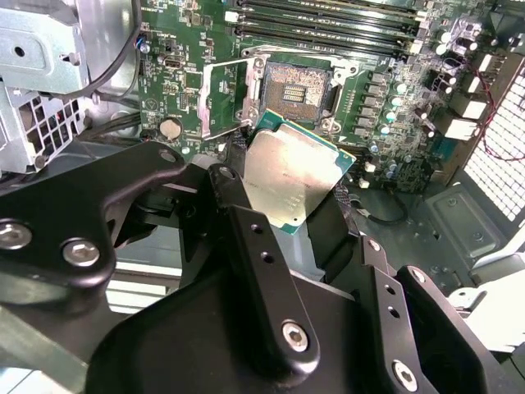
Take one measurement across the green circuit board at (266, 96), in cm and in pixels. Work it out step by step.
True span ~ 28.6 cm
Edge pixels: (140, 96), (449, 96)
Span in the image = 449 - 140 = 309 px
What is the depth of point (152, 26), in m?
0.27
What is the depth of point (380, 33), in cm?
26.4
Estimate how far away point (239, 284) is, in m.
0.07
